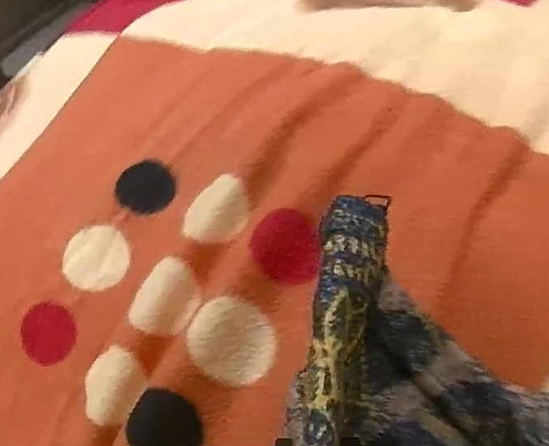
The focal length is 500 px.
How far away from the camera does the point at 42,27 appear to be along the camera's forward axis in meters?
2.039

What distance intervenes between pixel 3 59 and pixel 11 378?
7.319ft

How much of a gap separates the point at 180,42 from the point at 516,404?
262 mm

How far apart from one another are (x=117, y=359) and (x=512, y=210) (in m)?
0.161

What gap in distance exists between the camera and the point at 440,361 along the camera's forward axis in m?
0.145

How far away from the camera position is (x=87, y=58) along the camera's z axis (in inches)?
12.31

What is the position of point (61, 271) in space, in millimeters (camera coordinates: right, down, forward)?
(-99, 19, 219)

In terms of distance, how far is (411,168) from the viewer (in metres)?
0.190

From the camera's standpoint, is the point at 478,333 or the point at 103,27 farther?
the point at 103,27

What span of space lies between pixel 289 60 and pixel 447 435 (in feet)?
0.605

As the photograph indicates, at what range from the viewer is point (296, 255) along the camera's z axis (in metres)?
0.190

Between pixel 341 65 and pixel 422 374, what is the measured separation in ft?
0.482

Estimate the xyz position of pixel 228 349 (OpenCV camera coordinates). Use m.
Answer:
(-0.017, 0.046, 0.180)

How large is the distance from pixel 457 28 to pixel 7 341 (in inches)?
10.28

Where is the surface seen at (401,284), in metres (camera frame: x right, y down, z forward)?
(0.044, 0.021, 0.171)

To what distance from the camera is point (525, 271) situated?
15.7cm

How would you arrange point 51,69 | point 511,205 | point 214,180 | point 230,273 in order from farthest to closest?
1. point 51,69
2. point 214,180
3. point 230,273
4. point 511,205

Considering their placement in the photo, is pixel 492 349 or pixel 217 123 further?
pixel 217 123

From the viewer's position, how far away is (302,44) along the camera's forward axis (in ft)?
0.812

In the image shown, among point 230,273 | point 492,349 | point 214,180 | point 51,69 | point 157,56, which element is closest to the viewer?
point 492,349

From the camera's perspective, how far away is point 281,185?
0.203m

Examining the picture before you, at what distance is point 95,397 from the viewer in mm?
180

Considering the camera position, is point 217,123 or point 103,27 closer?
point 217,123
